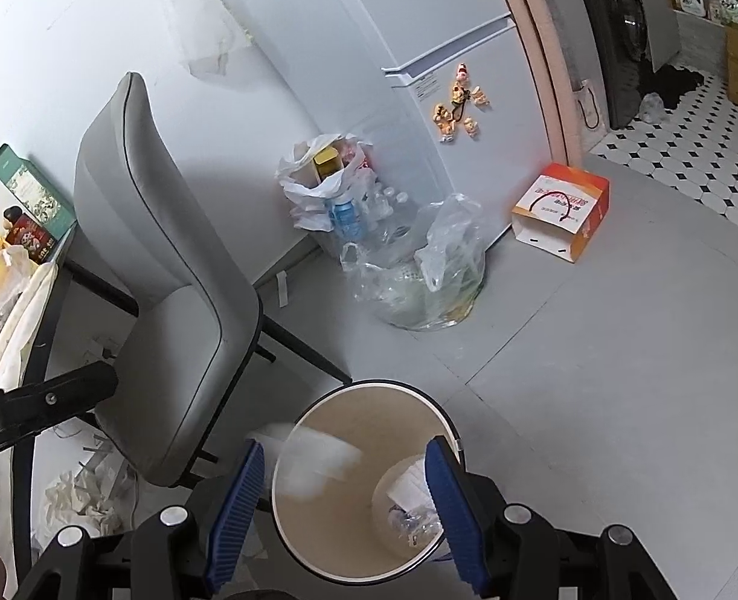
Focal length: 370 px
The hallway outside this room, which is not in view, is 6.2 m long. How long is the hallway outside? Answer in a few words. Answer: 6.2 m long
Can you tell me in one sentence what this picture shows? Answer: A robotic gripper is over an open bin on a grey floor, with a grey chair, plastic bags, a fridge and a red and white box around it.
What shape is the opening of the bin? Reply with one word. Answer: Round
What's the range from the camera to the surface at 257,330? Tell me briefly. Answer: From the lens, the surface at 257,330 is about 26.6 inches away.
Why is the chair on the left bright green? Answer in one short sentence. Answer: The chair is grey, not bright green.
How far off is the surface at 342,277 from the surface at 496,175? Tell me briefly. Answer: The distance separating the surface at 496,175 and the surface at 342,277 is roughly 23.8 inches.
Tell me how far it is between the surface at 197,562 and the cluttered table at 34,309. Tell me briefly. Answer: The Euclidean distance from the surface at 197,562 to the cluttered table at 34,309 measures 22.8 inches.
